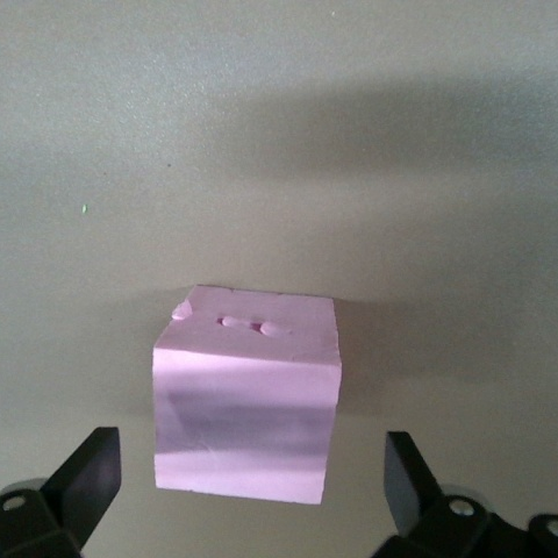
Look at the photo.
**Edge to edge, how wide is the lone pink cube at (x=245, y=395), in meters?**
Something like 0.063 m.

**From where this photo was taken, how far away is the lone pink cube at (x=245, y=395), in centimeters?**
I'd say 15.2 cm.

